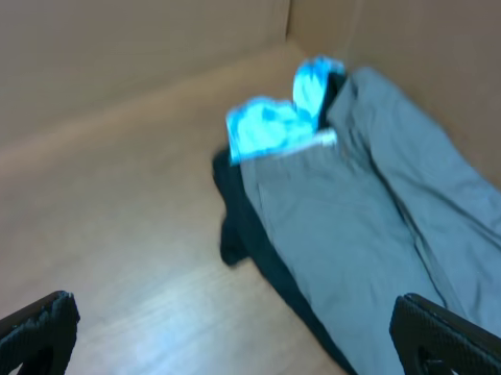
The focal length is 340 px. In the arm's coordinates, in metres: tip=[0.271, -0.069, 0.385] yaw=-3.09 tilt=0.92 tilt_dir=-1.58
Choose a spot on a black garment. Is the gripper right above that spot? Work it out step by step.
Black garment: at (237, 223)
Going straight down, the gripper lands at: (211, 353)
Gap right in the image: about 0.032 m
Gap up in the image: about 0.181 m
Image right, in the arm's axes = (cos(yaw), sin(yaw)) = (cos(-3.09), sin(-3.09)) = (-0.999, -0.052)
Image up, in the arm's axes = (-sin(yaw), cos(yaw)) = (0.052, -0.999)
Move = gap right * image right + gap up * image up = 0.032 * (-0.999, -0.052) + 0.181 * (0.052, -0.999) = (-0.023, -0.182) m
Target = tip + move = (0.271, -0.069) + (-0.023, -0.182) = (0.248, -0.251) m
Length of the move = sqrt((-0.023)^2 + (-0.182)^2) = 0.183 m
Lined up (within 0.02 m)? 0.183 >= 0.02, so no
